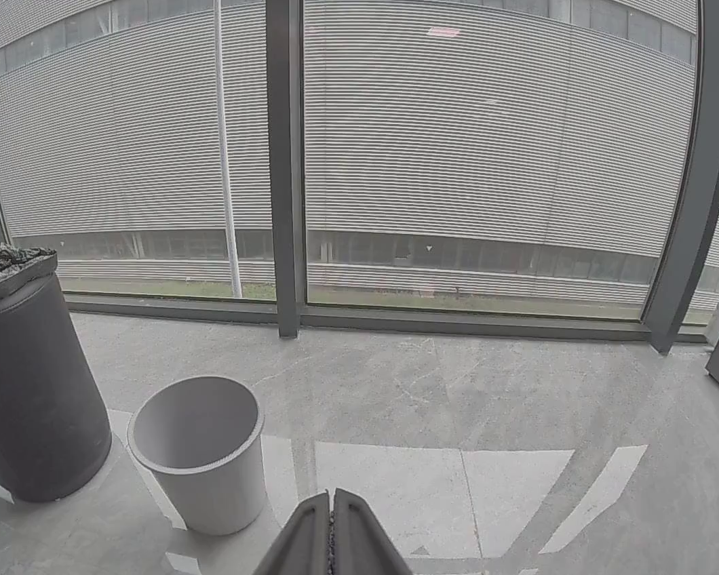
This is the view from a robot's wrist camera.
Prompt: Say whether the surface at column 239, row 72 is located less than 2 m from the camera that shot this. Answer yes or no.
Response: Yes.

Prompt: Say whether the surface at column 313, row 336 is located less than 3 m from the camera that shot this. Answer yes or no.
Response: Yes.

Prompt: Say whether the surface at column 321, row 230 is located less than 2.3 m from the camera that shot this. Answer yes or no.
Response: Yes.

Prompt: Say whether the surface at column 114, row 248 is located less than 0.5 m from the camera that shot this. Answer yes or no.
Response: No.

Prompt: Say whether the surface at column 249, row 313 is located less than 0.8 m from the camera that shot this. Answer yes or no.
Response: No.

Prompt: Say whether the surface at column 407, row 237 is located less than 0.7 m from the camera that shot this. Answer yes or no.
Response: No.

